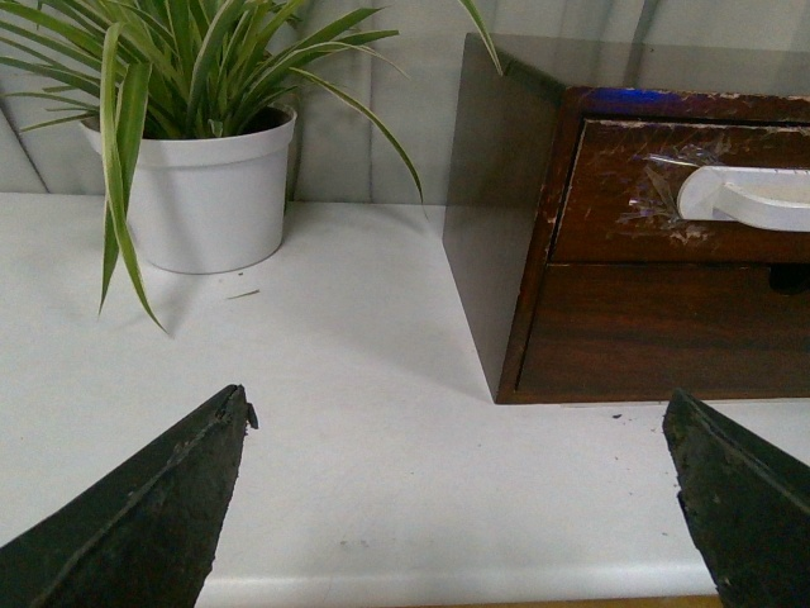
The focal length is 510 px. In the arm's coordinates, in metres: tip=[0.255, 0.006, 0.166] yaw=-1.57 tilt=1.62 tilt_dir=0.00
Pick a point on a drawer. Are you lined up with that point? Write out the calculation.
Drawer: at (630, 170)
Going straight down, the gripper lands: below the picture
Offset right in the picture ≈ 0.103 m
Offset up in the picture ≈ 0.172 m
Picture right, in the arm's axes = (cos(yaw), sin(yaw)) = (cos(-1.57), sin(-1.57)) = (0.001, -1.000)
Picture up, in the arm's axes = (-sin(yaw), cos(yaw)) = (1.000, 0.001)
Move = offset right × picture right + offset up × picture up = 0.103 × (0.001, -1.000) + 0.172 × (1.000, 0.001) = (0.172, -0.103) m
Target = tip + move = (0.255, 0.006) + (0.172, -0.103) = (0.427, -0.097) m
Distance to move = √(0.172² + (-0.103)²) = 0.200 m
Lined up (within 0.02 m)? 0.200 ≥ 0.02, so no
